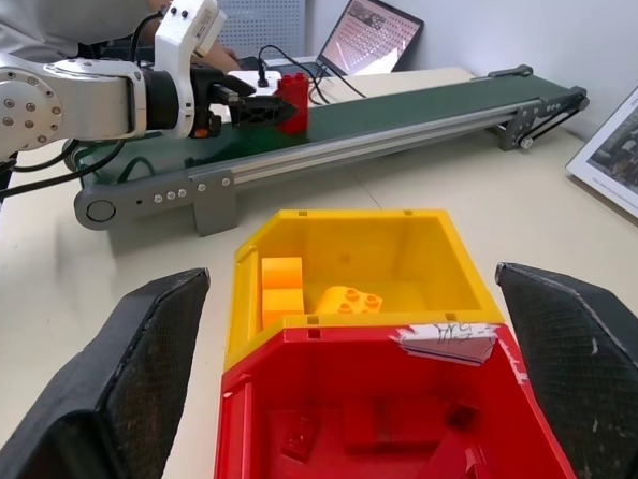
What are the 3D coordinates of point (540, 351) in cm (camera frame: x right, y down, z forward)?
(4.4, 2.2, 8.4)

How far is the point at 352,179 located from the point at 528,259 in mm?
218

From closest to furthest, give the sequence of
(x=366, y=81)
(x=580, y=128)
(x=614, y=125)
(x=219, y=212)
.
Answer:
(x=219, y=212)
(x=614, y=125)
(x=580, y=128)
(x=366, y=81)

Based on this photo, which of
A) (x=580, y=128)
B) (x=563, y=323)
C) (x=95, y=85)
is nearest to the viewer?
(x=563, y=323)

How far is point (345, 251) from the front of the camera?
14.11 inches

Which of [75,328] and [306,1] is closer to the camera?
[75,328]

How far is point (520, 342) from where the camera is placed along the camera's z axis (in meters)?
0.09

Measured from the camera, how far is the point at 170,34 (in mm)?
352

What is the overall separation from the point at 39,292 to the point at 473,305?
1.161 feet

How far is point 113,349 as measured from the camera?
0.06 m

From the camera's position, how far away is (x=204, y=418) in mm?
279

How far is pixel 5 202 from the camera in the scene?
451 mm

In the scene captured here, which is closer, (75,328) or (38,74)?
(38,74)

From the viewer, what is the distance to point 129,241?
415 mm

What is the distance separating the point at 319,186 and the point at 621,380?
1.501ft

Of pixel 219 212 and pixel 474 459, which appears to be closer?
pixel 474 459

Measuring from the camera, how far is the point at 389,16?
1070 millimetres

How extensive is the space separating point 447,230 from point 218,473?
0.24 meters

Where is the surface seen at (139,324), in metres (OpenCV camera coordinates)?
(-0.030, 0.014, 0.069)

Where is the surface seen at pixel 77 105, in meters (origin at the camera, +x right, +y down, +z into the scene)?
(-0.180, -0.100, 0.310)

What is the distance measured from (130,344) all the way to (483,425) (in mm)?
261

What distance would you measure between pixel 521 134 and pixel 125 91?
20.67 inches

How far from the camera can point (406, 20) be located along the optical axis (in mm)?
1018
